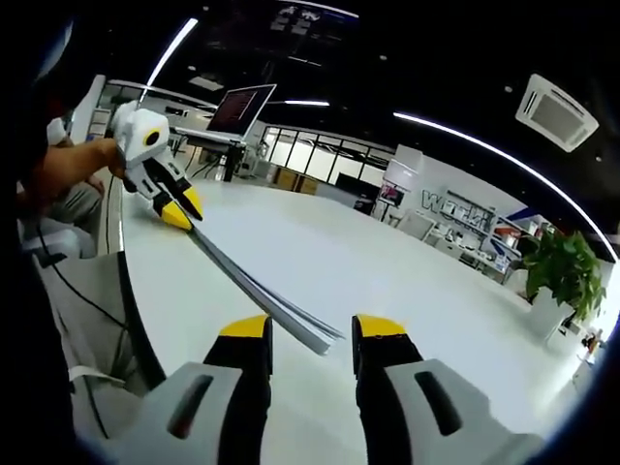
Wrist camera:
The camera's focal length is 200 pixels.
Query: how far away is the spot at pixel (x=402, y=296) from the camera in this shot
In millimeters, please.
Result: Depth: 283 mm.
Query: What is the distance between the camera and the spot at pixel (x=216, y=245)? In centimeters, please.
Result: Approximately 21.1 cm.
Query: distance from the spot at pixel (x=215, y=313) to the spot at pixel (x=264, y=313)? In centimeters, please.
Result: About 4.5 cm.
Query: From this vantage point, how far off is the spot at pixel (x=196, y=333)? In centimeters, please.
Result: 11.5 cm or so.
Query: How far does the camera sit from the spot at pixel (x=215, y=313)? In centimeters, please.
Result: Approximately 14.2 cm.
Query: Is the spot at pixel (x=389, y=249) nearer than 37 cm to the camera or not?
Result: no
